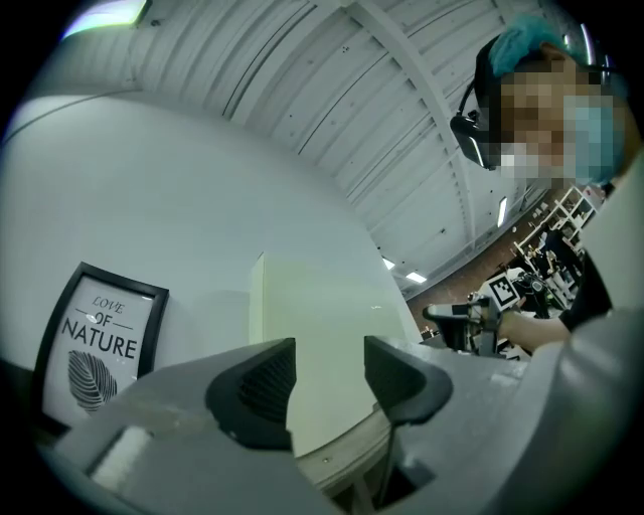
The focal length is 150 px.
Query: Estimate the camera's range to the spot at [461, 244]. Reply in plain English.
Result: Around 11.5 feet.
Query: Does the gap between the lens and the spot at [429, 138] exceed 7.7 feet?
Result: No
Query: I need the actual distance from the spot at [416, 141] to the spot at [231, 223], not the on-screen one. Reply in plain English.
Result: I'd say 6.3 feet.
Query: Measure how far the spot at [232, 327] and the spot at [416, 241] are from each other. Reply in plain English.
Result: 10.8 feet or so.
